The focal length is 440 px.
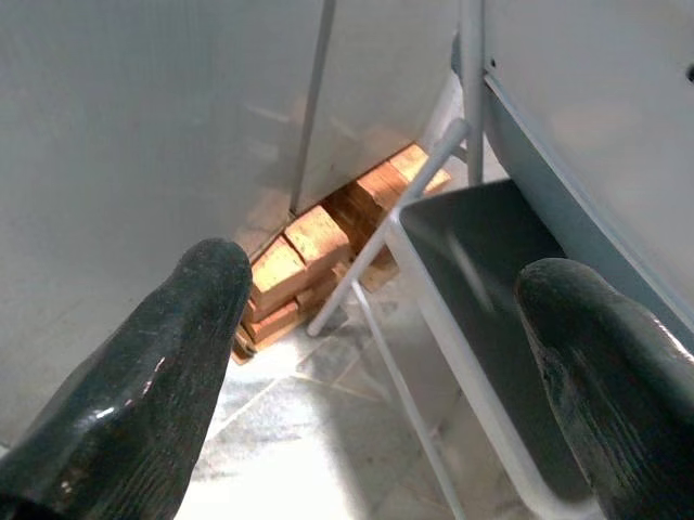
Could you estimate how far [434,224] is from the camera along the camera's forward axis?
53.5cm

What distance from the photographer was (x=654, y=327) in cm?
6.9

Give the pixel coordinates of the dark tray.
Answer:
[488,324]

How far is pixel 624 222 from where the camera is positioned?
292 millimetres

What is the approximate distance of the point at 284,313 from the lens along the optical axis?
82.3 centimetres

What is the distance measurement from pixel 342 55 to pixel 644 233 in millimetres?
398

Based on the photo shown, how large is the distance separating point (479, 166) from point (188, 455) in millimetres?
557

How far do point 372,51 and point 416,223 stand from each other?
0.239 meters

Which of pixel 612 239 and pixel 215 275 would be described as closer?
pixel 215 275

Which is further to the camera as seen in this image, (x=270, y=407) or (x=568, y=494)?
(x=270, y=407)

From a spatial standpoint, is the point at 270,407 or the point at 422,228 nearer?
the point at 422,228

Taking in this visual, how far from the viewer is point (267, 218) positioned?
27.29 inches

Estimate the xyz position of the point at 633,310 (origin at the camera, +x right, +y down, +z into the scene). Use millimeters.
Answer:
(48, 9, 73)

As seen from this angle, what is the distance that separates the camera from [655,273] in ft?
0.923

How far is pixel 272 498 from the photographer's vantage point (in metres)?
0.715

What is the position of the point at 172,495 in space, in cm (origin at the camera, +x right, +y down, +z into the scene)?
(-2.6, 3.7, 6.6)

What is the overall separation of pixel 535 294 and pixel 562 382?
0.019m

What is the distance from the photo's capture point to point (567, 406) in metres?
0.081
